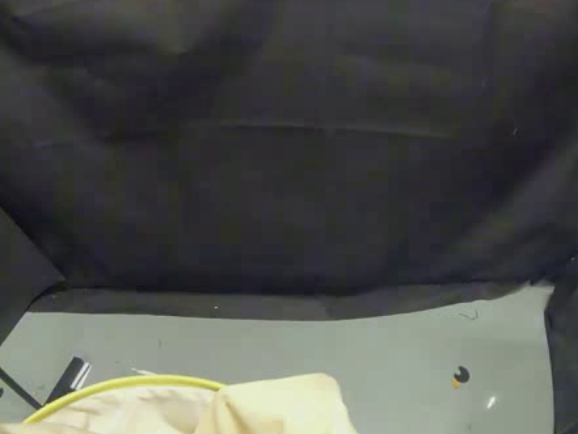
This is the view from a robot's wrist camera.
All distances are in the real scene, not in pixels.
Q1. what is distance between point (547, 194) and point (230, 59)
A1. 749 millimetres.

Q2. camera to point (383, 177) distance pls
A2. 856 millimetres.

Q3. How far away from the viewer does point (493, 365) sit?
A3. 881 millimetres.

